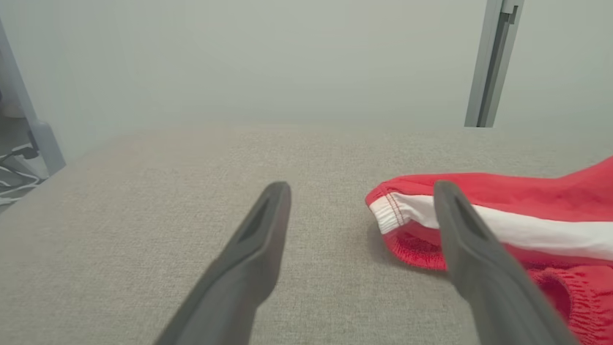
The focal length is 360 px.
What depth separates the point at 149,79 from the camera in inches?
31.71

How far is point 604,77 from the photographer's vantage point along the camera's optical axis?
2.200 feet

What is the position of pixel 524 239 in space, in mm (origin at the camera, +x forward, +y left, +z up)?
(204, -134, -42)

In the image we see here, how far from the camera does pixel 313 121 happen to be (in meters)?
0.808

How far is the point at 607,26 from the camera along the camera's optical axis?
62.1cm

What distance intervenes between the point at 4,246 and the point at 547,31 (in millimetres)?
865

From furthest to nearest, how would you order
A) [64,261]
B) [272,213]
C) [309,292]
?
[64,261] > [309,292] > [272,213]

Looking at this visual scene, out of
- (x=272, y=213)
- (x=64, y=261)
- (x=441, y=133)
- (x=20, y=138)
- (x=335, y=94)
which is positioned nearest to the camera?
(x=272, y=213)

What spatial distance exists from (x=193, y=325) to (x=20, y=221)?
363mm

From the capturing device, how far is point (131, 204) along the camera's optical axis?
344 mm

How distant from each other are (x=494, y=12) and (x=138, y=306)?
2.420 ft

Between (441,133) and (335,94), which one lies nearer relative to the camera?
(441,133)

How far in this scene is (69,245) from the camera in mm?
305

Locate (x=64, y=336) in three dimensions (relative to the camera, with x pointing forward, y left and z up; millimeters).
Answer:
(234, 142, -97)

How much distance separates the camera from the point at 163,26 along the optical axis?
0.743 meters

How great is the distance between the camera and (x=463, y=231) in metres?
0.079

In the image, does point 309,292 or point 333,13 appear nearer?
point 309,292

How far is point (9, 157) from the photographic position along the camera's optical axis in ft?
3.969

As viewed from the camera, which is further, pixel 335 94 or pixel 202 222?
pixel 335 94

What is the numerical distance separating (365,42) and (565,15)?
1.324 ft

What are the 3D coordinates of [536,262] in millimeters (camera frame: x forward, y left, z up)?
(208, -145, -58)

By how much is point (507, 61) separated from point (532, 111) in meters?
0.140

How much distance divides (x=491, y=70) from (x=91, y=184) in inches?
28.63
